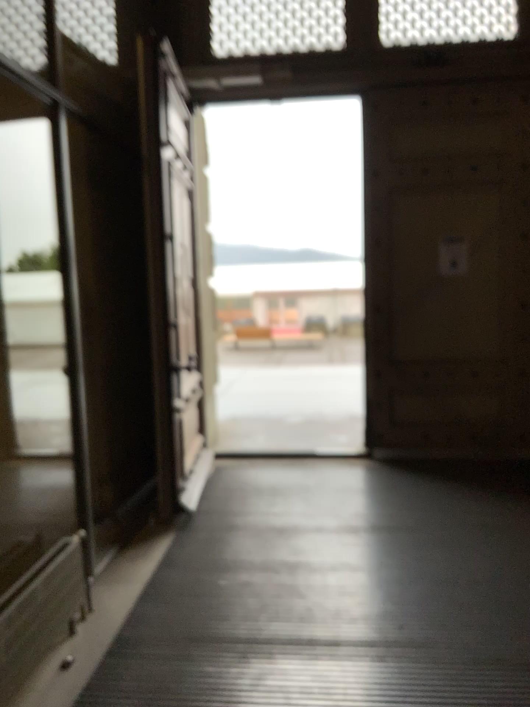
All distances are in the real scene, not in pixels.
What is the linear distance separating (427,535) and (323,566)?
2.29ft

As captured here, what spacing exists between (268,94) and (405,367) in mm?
2367

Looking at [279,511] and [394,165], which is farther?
[394,165]

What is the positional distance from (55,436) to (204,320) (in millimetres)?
1633

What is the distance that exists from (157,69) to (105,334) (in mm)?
1641

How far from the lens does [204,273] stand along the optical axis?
15.8ft

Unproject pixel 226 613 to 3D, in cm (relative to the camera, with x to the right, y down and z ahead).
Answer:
(-18, 115, 265)

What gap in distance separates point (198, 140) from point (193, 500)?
2.76 meters

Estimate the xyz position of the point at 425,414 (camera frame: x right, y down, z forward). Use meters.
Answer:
(1.27, 0.50, 4.80)

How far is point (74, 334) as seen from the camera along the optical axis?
2.91 metres

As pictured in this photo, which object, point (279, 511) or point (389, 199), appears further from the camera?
point (389, 199)

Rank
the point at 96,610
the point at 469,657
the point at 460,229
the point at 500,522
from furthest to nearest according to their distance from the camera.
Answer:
the point at 460,229 → the point at 500,522 → the point at 96,610 → the point at 469,657

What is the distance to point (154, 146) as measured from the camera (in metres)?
3.41

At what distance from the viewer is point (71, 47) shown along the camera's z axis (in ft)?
12.3

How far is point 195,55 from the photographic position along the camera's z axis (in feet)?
14.1

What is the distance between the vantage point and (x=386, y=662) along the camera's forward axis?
228 cm

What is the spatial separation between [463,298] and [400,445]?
1.27 meters

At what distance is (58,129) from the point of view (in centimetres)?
278

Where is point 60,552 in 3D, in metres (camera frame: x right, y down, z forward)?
(-0.82, 0.81, 2.41)

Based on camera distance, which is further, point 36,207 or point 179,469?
point 179,469

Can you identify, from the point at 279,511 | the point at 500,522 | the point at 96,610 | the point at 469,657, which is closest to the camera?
the point at 469,657

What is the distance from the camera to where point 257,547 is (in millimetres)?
3311

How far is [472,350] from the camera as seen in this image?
4.75 meters
